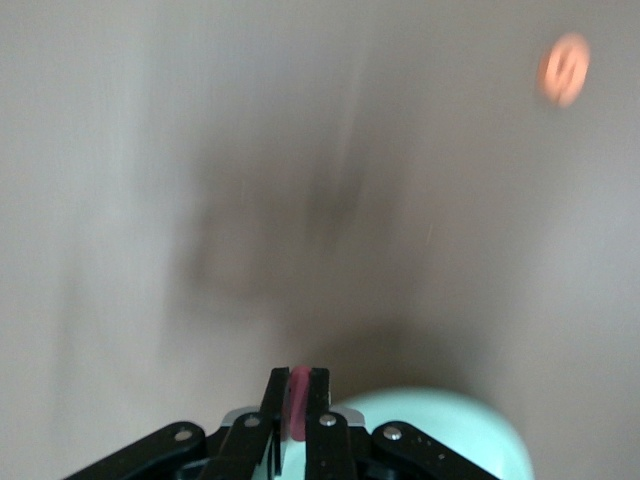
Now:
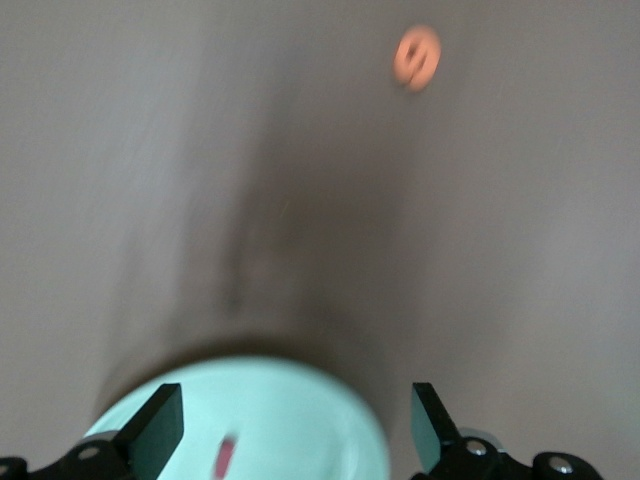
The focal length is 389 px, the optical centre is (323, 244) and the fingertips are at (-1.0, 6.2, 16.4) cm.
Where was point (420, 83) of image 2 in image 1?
[568, 100]
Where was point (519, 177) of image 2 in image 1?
out of view
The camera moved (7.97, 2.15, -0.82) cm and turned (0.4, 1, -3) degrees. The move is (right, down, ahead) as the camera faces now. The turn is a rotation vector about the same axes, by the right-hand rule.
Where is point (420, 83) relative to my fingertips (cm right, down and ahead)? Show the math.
In image 1: (568, 100)
Lens distortion: small
Without the rotation = (568, 100) rotated by (-0.4, -1, 3) degrees = (565, 117)
Disparity in x = 565 - 420 = 145 px
Pixels from centre = 565 - 323 = 242 px
Depth = (focal length * move right - pixels from centre * move ahead) / disparity = (389 * 7.97 - 242 * (-0.82)) / 145 = (3100.33 - (-198.44)) / 145 = 3298.77 / 145 = 22.8 cm
Right of the camera = (x - centre x) * depth / focal length = (420 - 323) * 22.8 / 389 = 5.7 cm
Down from the camera = (y - centre y) * depth / focal length = (83 - 244) * 22.8 / 389 = -9.4 cm
From the fingertips = (right, down, depth) - fingertips = (5.7, -9.4, 22.8) - (-1.0, 6.2, 16.4) = (6.7, -15.6, 6.4) cm
Would the fingertips close on that exact spot? no
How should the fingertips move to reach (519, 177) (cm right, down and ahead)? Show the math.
In image 1: out of view, so can't triangulate
Estimated depth ≈ 25.3 cm
Right of the camera ≈ 12.9 cm
Down from the camera ≈ -4.4 cm
From the fingertips = (right, down, depth) - fingertips = (12.9, -4.4, 25.3) - (-1.0, 6.2, 16.4) = (13.9, -10.6, 8.9) cm
Would the fingertips close on that exact spot? no
